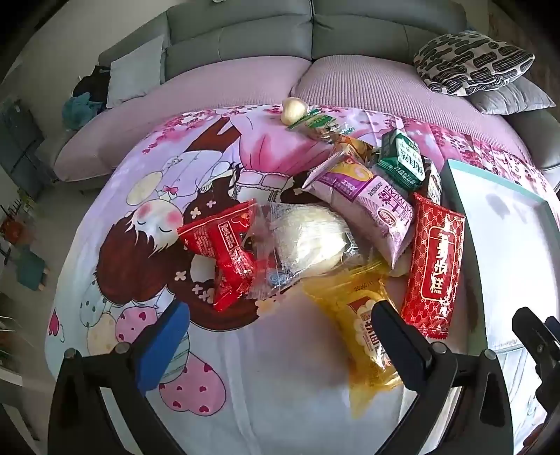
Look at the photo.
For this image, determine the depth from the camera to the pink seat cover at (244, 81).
19.9 inches

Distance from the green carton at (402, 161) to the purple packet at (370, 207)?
2.6 inches

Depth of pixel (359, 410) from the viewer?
4.8 inches

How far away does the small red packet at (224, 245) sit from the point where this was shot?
6.4 inches

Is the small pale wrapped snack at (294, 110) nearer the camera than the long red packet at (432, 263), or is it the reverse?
the long red packet

